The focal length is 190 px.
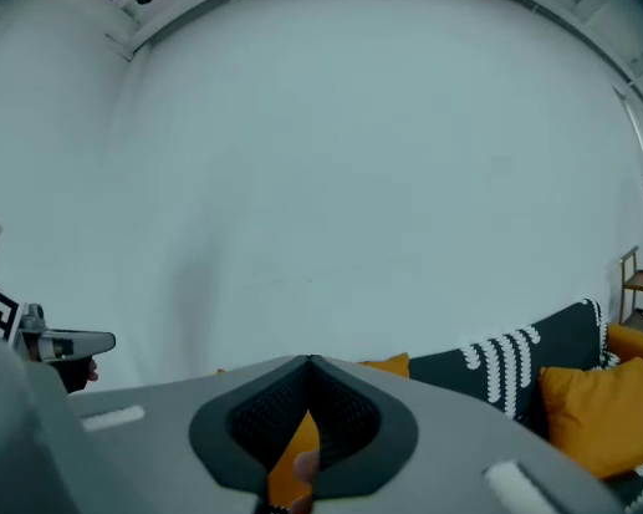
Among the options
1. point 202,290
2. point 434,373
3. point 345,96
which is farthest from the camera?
point 202,290

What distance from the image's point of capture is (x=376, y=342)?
0.51 meters

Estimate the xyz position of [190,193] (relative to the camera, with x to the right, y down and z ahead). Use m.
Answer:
(-0.472, -0.236, 0.584)

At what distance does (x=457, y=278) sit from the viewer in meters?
0.47

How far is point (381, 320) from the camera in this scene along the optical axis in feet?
1.67

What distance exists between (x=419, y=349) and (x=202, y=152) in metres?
0.98

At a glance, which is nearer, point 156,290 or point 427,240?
point 427,240

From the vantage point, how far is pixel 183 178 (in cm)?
58.7

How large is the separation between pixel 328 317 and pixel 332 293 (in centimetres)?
7.6

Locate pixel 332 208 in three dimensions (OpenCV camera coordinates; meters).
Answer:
(0.032, -0.136, 0.520)

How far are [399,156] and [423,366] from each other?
60.5 cm

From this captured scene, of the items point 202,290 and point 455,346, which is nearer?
point 455,346

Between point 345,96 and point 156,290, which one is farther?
point 156,290

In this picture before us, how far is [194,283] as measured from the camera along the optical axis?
0.60 meters

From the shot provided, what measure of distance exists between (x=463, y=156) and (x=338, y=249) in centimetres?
47.5

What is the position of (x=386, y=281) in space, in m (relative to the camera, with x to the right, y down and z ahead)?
(0.179, 0.068, 0.506)

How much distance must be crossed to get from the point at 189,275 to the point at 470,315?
943 millimetres

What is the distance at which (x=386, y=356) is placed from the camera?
0.51 metres

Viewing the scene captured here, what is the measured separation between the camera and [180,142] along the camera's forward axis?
584 millimetres

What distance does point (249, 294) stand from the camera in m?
0.57

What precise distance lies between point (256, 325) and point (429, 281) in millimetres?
540

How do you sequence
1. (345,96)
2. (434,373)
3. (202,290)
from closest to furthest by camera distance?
(434,373) < (345,96) < (202,290)

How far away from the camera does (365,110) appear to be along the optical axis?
0.49 metres
